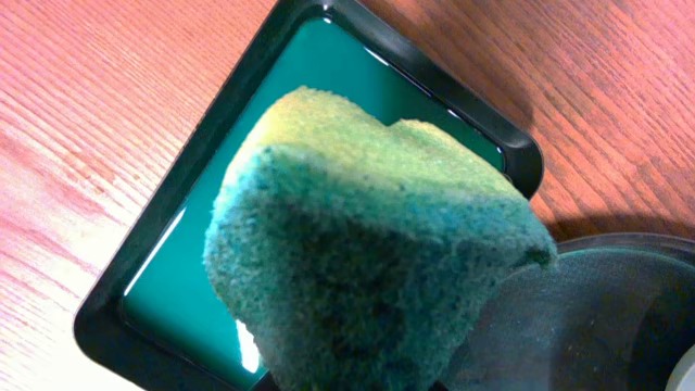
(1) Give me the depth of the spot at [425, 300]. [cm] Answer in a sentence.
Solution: The depth of the spot at [425, 300] is 6.6 cm.
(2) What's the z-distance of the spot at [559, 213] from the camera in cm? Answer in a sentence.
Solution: In this image, the depth of the spot at [559, 213] is roughly 26.0 cm.
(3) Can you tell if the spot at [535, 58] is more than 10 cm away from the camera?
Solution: Yes.
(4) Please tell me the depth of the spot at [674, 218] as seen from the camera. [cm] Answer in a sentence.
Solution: The spot at [674, 218] lies at roughly 26.4 cm from the camera.
